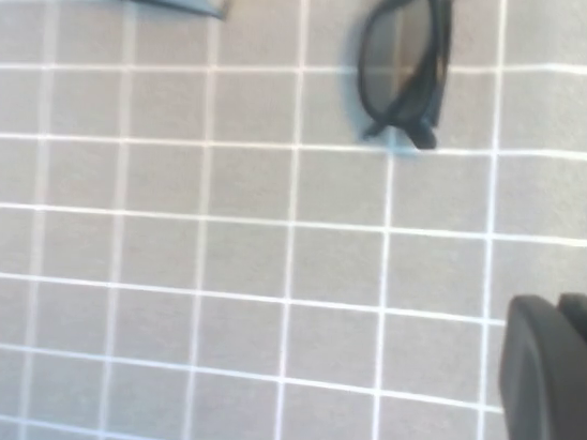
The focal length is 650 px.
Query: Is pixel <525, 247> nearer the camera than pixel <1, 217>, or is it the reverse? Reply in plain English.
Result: Between pixel <525, 247> and pixel <1, 217>, the one that comes first in depth is pixel <525, 247>.
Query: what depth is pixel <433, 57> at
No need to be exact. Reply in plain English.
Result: In this image, the depth of pixel <433, 57> is roughly 323 millimeters.
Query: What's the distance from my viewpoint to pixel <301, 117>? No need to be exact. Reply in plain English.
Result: The estimated depth of pixel <301, 117> from the camera is 342 millimeters.
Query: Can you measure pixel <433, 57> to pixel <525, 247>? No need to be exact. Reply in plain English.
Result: The actual distance between pixel <433, 57> and pixel <525, 247> is close to 104 millimeters.
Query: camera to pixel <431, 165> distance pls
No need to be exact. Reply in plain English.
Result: From the lens, pixel <431, 165> is about 323 millimeters away.
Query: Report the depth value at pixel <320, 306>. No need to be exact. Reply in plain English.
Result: Pixel <320, 306> is at a depth of 333 millimeters.
